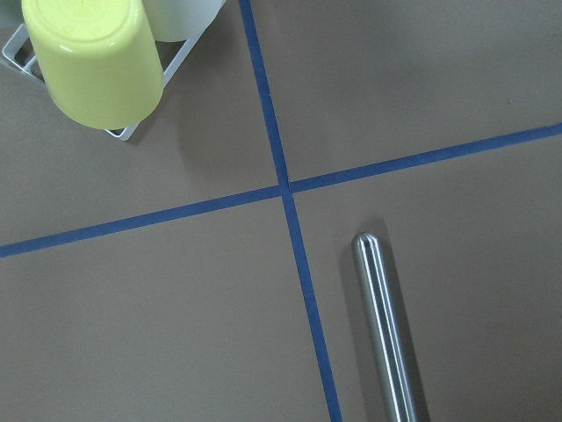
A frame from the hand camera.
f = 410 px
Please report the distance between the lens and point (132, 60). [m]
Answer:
Its depth is about 0.225m.
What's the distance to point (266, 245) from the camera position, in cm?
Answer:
Approximately 35.2cm.
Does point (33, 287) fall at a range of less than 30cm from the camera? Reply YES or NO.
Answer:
NO
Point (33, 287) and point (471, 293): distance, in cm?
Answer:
Approximately 37.7cm.
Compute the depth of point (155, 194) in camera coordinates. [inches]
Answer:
Around 14.0in.
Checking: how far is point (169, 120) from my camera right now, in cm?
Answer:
Point (169, 120) sits about 35.8cm away.
